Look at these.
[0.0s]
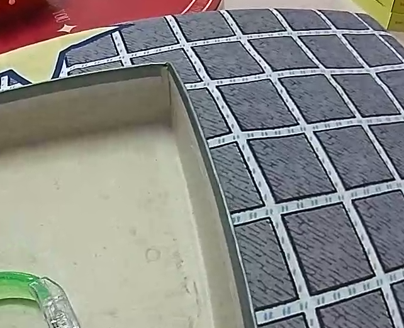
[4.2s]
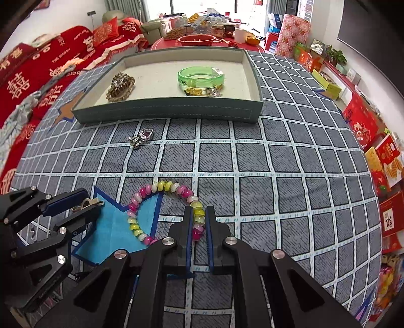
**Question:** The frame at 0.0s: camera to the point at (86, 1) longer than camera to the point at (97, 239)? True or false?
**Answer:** True

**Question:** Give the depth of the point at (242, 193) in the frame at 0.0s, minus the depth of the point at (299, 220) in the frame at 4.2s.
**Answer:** 5.0 cm

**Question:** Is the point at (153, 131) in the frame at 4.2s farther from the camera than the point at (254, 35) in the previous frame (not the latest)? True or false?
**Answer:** False

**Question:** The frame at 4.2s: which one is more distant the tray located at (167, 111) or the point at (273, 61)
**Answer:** The point at (273, 61)

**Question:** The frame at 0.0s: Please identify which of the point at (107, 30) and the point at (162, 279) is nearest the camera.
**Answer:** The point at (162, 279)

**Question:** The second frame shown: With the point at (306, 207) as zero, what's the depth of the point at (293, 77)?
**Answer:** 12.4 cm

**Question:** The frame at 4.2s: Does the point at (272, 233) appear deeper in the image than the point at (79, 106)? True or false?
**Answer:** False

